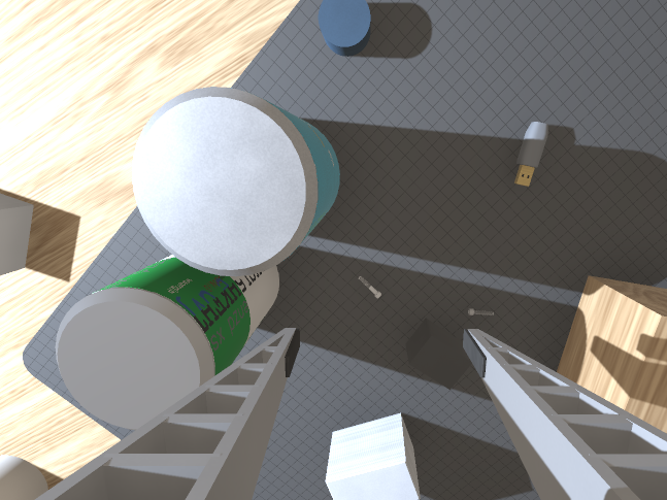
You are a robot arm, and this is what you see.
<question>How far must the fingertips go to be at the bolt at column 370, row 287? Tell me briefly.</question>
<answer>Close to 10.5 centimeters.</answer>
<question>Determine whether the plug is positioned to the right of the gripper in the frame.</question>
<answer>yes</answer>
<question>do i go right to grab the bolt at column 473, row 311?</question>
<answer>yes</answer>
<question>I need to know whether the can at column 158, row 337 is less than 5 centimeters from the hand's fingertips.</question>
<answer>no</answer>
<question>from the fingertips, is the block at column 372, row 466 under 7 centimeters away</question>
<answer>no</answer>
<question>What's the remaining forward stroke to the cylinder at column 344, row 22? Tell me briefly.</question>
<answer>8.3 centimeters from the fingertips.</answer>
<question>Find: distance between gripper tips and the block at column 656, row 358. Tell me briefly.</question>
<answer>It measures 15.5 centimeters.</answer>
